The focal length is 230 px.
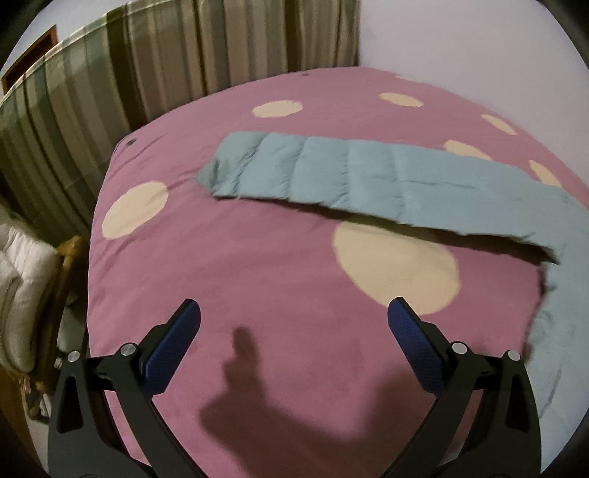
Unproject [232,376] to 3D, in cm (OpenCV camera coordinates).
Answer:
(-3.8, 8.3, 11.7)

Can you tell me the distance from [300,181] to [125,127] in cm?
66.1

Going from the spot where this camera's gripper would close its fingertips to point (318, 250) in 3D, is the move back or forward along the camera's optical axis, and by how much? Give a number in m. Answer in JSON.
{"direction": "forward", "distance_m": 0.044}

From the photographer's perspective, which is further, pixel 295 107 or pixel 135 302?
pixel 295 107

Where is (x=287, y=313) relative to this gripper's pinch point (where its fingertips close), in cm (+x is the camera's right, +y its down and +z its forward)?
(-0.4, 1.3, 1.2)

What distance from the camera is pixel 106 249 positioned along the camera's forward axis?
181mm

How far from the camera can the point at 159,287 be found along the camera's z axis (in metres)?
0.154

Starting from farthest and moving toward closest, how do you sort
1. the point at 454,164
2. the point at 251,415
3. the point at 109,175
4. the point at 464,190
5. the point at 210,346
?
the point at 109,175
the point at 454,164
the point at 464,190
the point at 210,346
the point at 251,415

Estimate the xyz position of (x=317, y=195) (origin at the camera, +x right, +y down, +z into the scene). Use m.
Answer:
(0.020, -0.039, 0.194)

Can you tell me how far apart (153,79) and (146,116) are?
0.121 meters

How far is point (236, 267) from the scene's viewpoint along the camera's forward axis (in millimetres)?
167

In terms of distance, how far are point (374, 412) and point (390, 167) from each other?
223 mm

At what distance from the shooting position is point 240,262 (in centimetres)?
17.0

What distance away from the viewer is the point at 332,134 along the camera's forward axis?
0.989 ft

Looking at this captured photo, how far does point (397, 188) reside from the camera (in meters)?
0.197

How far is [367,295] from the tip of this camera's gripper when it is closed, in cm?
5.2

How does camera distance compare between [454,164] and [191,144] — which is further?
[191,144]

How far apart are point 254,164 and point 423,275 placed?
7.55 inches

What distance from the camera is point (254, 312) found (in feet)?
0.472

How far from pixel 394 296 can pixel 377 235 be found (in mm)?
56

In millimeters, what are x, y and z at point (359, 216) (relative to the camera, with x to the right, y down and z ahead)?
(57, -21, 194)

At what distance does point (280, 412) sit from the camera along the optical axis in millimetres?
102

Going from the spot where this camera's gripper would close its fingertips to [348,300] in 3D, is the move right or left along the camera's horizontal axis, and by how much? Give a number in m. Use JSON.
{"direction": "right", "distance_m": 0.036}

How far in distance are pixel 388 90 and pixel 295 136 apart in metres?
0.410

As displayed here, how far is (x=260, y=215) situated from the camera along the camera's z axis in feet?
0.657

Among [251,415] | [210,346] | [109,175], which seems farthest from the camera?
[109,175]
